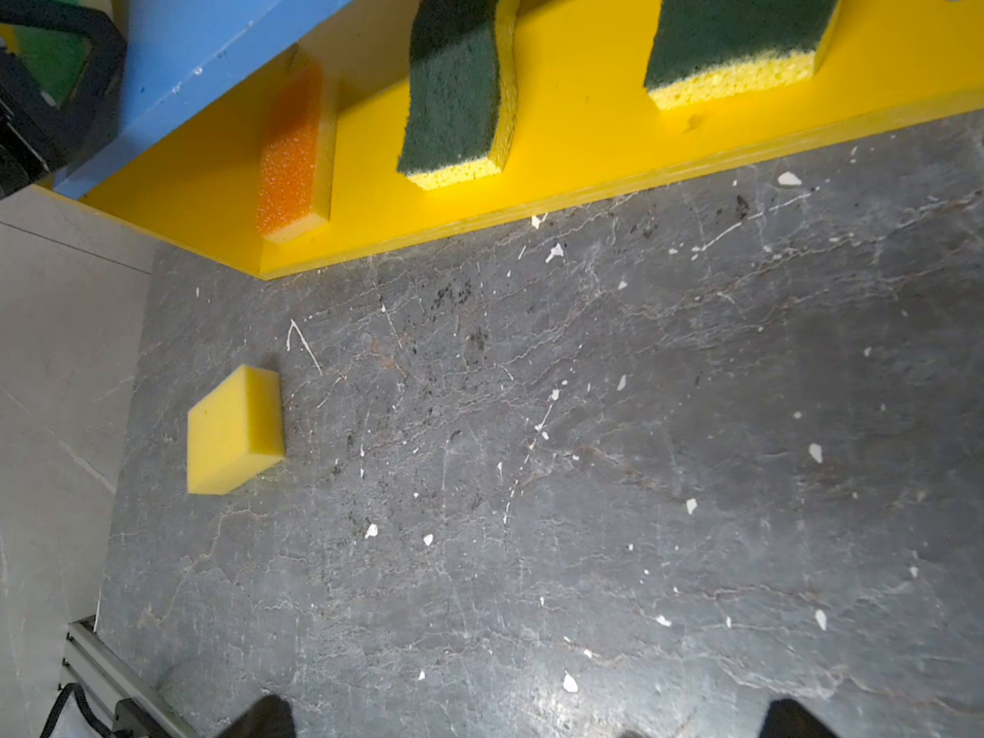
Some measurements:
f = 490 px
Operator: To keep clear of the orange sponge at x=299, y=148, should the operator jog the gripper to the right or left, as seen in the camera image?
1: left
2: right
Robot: 2
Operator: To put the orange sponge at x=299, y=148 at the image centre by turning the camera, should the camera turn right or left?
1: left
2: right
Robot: 1
